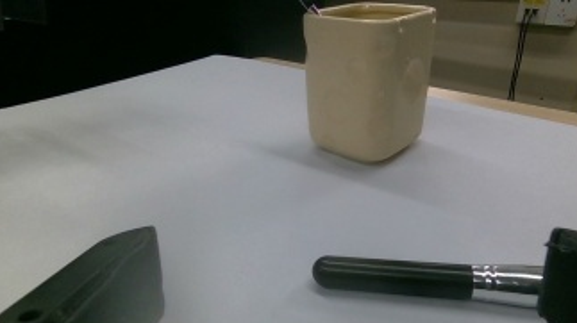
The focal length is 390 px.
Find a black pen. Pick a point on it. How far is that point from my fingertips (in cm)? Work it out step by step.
Where the fingertips would meet: at (344, 242), depth ≈ 11.2 cm
Black pen: at (358, 273), depth ≈ 19.7 cm
Forward = object depth - fingertip depth = 19.7 - 11.2 = 8.5 cm
Right of the fingertips ≈ 1.4 cm
Down from the fingertips ≈ 2.2 cm
Straight-line distance = sqrt(forward^2 + right^2 + down^2) = sqrt(8.5^2 + 1.4^2 + 2.2^2) = 8.9 cm
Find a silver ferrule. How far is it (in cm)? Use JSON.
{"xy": [513, 279], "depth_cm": 18.4}
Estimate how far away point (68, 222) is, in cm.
26.9
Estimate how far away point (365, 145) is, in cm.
30.3
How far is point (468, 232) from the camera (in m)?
0.240
